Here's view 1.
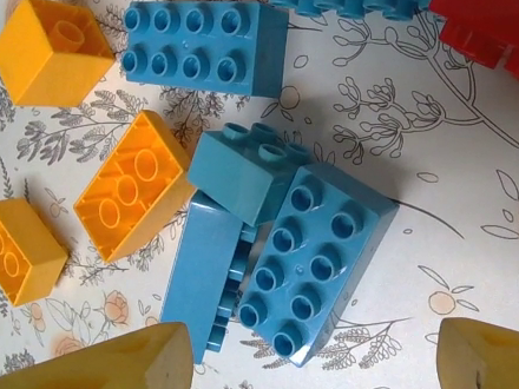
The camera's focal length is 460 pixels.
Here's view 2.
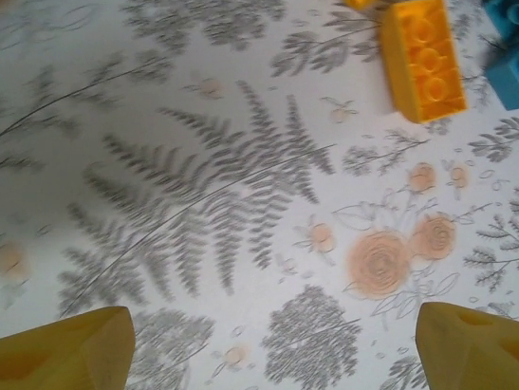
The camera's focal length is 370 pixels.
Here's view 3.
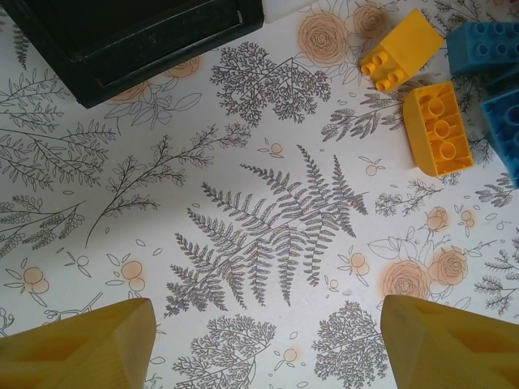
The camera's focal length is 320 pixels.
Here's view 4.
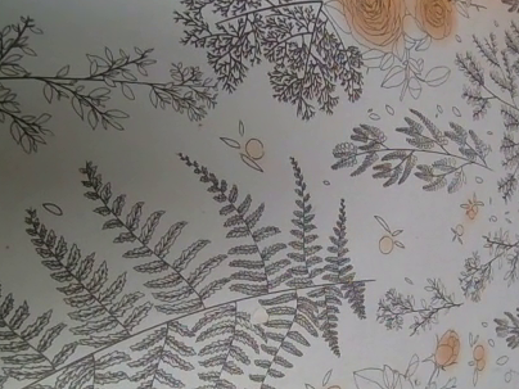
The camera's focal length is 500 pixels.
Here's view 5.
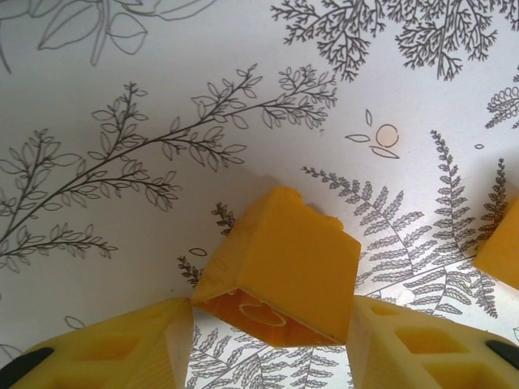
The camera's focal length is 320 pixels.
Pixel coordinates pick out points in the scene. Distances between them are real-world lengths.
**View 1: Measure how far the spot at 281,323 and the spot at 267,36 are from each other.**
99 millimeters

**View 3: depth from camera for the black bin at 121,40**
165 millimeters

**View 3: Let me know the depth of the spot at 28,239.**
194 millimeters

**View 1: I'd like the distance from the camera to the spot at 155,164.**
186 millimeters

